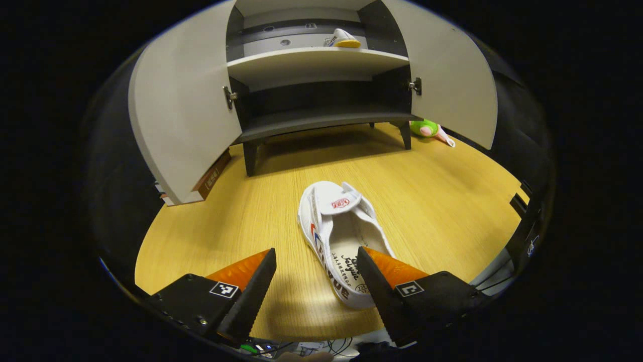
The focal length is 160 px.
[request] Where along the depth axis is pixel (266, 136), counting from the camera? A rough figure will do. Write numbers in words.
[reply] twelve inches
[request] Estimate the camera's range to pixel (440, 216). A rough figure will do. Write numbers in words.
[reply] eight inches
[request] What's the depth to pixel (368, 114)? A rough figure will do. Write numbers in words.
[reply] fourteen inches
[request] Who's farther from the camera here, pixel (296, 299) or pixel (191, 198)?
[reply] pixel (191, 198)
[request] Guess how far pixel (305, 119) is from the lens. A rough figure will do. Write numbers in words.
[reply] fourteen inches
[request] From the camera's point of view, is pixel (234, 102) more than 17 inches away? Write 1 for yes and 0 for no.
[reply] 0
